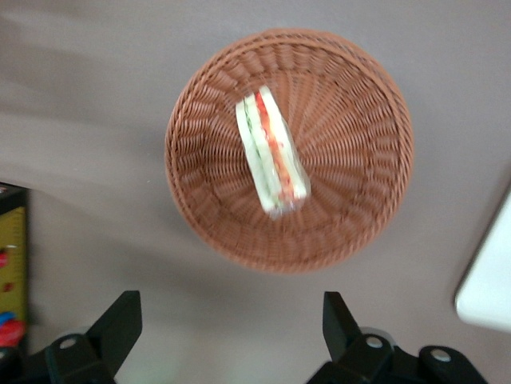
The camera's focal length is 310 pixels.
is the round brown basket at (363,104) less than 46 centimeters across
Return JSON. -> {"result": true}
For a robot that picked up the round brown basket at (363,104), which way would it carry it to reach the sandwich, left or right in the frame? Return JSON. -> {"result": "left"}
